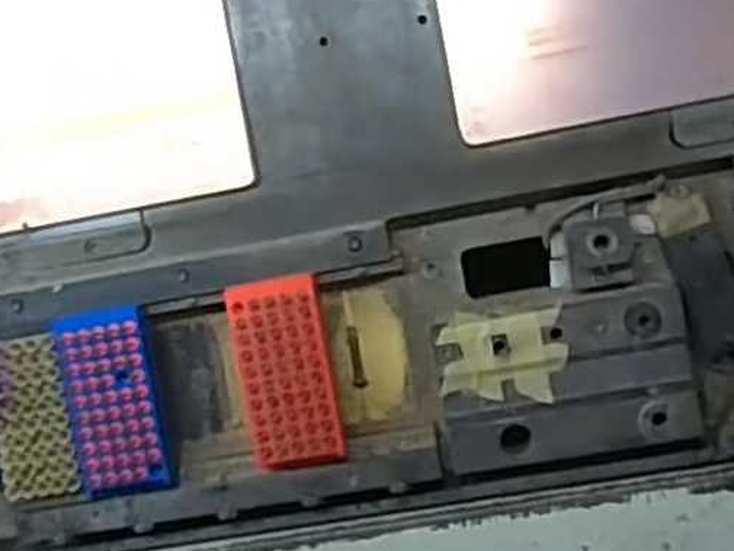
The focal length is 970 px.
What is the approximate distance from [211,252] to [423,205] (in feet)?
0.443

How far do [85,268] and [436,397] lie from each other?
0.236m

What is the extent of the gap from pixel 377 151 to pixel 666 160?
6.67 inches

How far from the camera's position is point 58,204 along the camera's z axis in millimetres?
605

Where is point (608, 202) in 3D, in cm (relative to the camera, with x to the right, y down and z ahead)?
(14.5, -4.4, 58.9)

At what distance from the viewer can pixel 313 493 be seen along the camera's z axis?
606 mm

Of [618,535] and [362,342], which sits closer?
[618,535]

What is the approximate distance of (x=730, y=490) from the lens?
535 millimetres

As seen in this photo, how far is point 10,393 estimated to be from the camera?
601 mm

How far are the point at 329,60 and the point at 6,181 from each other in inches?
8.58

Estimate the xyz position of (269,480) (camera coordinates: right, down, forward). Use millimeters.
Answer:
(-61, 127, 607)

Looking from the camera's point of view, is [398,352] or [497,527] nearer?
[497,527]

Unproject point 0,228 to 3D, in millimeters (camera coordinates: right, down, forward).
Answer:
(-231, -29, 609)

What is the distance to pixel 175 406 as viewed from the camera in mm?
640

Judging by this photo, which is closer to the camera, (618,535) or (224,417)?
(618,535)

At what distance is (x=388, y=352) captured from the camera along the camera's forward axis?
0.627 meters

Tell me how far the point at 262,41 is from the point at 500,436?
0.281 meters

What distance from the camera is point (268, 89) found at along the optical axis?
59.2cm

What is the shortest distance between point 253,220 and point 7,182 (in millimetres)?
158

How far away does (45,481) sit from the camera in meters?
0.610

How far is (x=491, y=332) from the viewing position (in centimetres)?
58.6
